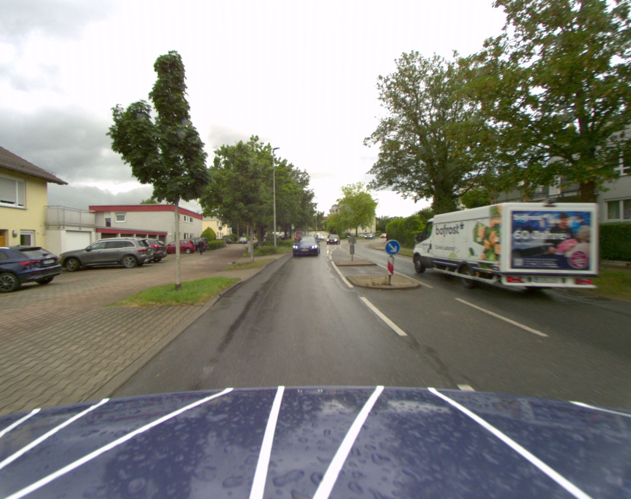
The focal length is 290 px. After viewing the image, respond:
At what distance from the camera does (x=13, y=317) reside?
17.9ft

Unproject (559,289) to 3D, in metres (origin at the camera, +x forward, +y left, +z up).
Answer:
(6.24, -4.57, -0.75)

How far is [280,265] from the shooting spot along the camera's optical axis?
645 inches

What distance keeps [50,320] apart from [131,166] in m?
3.97

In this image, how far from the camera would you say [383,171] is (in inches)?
732

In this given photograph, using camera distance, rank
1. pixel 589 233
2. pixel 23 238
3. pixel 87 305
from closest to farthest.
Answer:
pixel 589 233 → pixel 87 305 → pixel 23 238

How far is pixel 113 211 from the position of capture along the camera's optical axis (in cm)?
3331

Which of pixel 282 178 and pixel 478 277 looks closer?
pixel 478 277

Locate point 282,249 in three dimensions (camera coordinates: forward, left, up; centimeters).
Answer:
(2561, 311, -2)

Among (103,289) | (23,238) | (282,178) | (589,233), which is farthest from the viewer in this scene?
(282,178)

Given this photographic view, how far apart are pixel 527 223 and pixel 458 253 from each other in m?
2.71

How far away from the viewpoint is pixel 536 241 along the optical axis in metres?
6.28

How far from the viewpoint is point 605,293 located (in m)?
6.30

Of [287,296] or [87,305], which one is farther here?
[287,296]

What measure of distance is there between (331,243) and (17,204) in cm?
3734

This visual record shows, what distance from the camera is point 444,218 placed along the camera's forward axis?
55.1 feet

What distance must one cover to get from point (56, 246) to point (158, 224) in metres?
19.7

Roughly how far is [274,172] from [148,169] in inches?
700

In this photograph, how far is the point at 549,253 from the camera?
20.4 ft

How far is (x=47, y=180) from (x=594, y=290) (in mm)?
22341

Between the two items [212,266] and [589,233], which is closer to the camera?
[589,233]

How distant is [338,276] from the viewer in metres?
13.3

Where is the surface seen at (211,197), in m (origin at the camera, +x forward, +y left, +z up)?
(14.83, 5.58, 2.74)
